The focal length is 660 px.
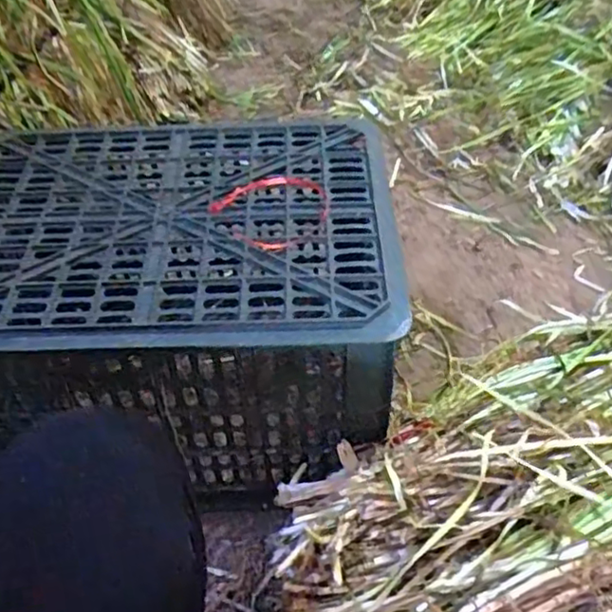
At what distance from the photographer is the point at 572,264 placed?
1107 mm

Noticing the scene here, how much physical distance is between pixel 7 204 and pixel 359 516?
51.0cm

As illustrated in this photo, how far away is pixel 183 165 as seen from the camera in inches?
31.02

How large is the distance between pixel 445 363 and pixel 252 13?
1.320 m

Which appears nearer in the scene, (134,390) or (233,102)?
(134,390)

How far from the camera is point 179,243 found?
2.268 ft

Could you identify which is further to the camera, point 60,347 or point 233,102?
point 233,102

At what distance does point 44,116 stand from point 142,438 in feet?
1.657

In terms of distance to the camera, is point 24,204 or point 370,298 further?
point 24,204

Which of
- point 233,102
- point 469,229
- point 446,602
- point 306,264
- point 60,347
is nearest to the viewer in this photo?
point 446,602

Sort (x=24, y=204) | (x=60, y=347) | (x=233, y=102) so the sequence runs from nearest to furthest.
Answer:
1. (x=60, y=347)
2. (x=24, y=204)
3. (x=233, y=102)

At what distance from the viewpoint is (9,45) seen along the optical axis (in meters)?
0.922

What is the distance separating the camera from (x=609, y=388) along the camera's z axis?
2.347ft

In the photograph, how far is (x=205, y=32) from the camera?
173.0 centimetres

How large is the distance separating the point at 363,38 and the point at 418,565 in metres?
1.447

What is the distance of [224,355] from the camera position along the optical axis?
1.982 feet

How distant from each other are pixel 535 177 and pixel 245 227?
0.779 meters

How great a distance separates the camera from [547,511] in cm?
58.3

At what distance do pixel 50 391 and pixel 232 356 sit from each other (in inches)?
7.57

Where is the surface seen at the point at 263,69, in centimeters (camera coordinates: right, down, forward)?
(-10.5, -57.2, 165.5)

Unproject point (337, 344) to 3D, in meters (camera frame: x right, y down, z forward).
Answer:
(0.028, 0.036, 0.599)

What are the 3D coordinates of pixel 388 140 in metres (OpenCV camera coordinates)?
(0.166, -0.330, 1.364)

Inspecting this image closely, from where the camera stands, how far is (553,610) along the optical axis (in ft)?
1.662
